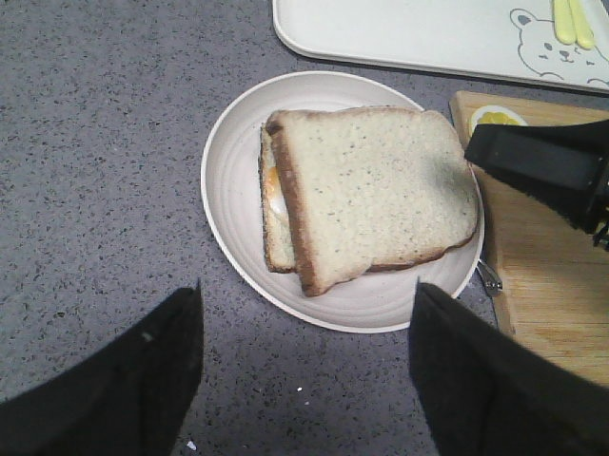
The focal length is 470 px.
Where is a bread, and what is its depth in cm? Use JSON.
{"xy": [377, 180], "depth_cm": 30.8}
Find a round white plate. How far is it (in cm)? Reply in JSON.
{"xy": [373, 303], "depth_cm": 30.5}
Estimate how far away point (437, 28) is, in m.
0.460
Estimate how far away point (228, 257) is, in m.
0.275
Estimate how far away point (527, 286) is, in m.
0.328
